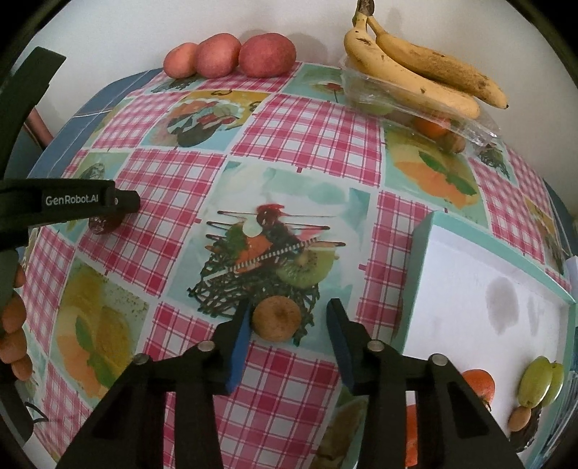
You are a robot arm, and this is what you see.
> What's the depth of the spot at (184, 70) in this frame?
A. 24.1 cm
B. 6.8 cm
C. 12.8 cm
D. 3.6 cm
A
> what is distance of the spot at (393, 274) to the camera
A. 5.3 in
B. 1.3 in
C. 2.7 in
A
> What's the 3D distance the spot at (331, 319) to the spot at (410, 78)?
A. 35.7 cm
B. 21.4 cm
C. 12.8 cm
B
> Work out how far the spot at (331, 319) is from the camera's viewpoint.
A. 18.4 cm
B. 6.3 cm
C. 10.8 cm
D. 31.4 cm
C
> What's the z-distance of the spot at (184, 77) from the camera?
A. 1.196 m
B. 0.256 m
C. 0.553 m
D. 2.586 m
B
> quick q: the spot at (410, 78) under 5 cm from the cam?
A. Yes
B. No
B
